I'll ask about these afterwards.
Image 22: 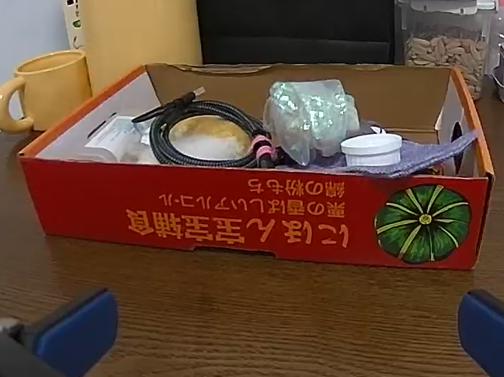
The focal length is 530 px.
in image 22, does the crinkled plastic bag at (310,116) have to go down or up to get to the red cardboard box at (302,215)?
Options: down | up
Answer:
down
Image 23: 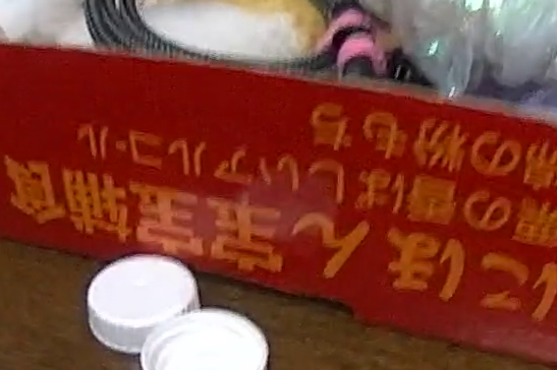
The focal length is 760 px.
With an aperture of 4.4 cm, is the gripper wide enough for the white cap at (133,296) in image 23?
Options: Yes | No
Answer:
Yes
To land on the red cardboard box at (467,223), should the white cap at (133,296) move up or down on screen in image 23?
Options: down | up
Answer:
up
